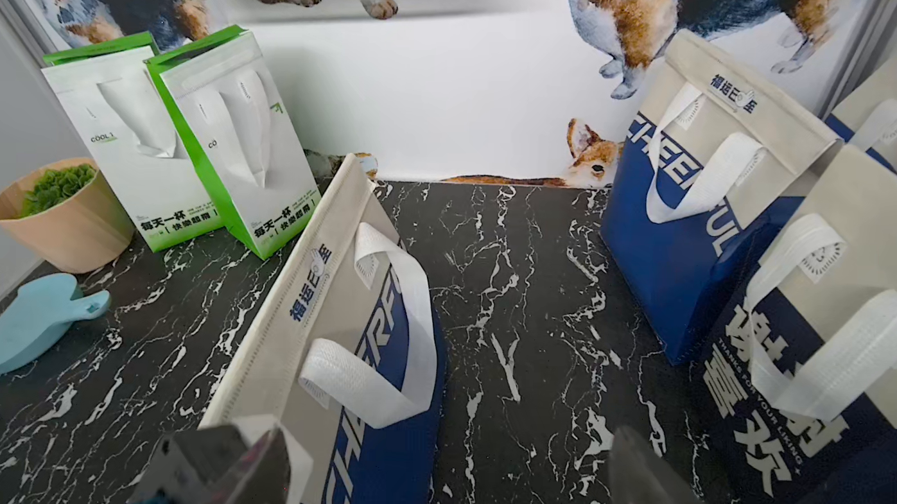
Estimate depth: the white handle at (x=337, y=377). 24.6 centimetres
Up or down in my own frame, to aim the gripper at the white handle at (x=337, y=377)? down
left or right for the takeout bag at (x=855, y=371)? right
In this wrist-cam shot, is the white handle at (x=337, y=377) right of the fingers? nope
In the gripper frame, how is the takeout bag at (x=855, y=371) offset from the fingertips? right by 23.2 centimetres, down by 10.3 centimetres, forward by 12.1 centimetres
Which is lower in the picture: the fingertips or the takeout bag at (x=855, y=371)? the fingertips
